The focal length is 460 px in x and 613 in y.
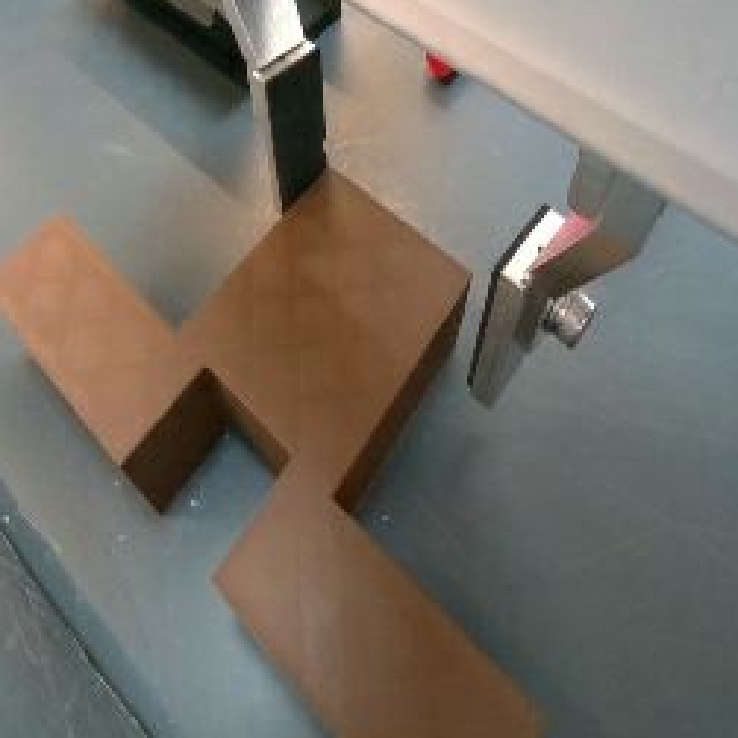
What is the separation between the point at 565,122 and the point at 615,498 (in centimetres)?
11.5

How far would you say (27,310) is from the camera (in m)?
0.14

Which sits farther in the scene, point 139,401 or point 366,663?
point 139,401

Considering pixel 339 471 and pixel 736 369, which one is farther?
pixel 736 369

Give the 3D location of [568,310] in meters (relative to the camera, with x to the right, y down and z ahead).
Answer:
(0.052, -0.012, 0.120)

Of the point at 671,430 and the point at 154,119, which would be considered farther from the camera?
the point at 154,119

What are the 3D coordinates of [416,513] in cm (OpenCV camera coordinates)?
(1.5, 3.4, 14.7)

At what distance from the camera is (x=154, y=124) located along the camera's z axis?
214 millimetres

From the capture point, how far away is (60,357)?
5.11 inches

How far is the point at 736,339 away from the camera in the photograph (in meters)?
0.17

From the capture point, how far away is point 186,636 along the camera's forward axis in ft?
0.43

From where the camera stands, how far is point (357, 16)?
0.25m

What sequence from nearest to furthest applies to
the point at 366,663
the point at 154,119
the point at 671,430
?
the point at 366,663, the point at 671,430, the point at 154,119

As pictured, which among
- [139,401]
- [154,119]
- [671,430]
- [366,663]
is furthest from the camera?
[154,119]

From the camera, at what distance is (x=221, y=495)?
147 mm

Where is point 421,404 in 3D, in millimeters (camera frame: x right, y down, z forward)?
(19, 9, 161)

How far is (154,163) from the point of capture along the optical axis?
205 millimetres

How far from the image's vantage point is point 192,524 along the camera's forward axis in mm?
143

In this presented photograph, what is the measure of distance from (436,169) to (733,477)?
0.14 m

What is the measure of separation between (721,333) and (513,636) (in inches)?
4.88

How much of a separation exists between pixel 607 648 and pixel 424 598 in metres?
0.06

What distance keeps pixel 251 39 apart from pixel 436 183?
93mm

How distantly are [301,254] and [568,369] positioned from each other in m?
0.10
